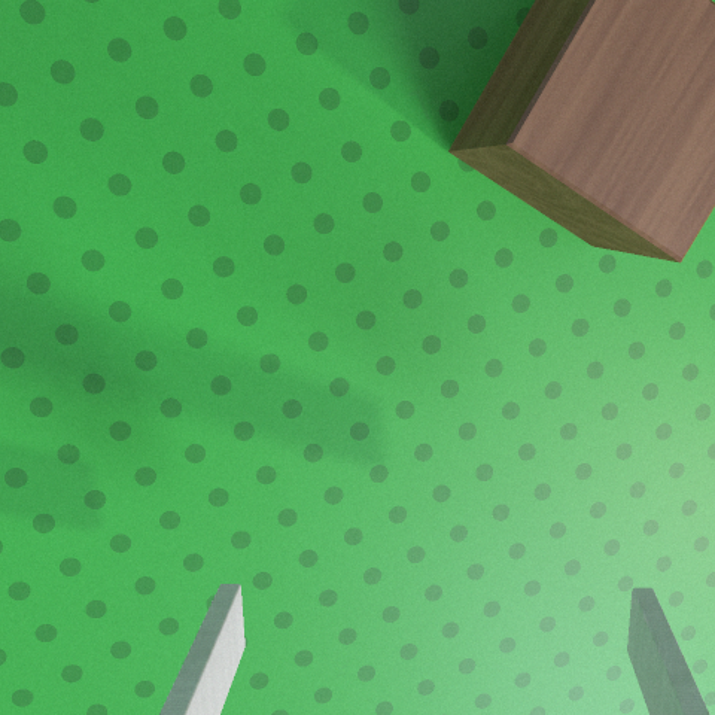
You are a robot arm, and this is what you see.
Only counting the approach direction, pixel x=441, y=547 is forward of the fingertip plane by 3.0 centimetres.
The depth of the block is 10.6 centimetres.
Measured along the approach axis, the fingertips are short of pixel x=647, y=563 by 3.9 centimetres.
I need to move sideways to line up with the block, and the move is 2.4 centimetres right.
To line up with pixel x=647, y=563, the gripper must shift right.
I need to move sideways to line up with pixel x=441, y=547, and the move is 0.1 centimetres right.
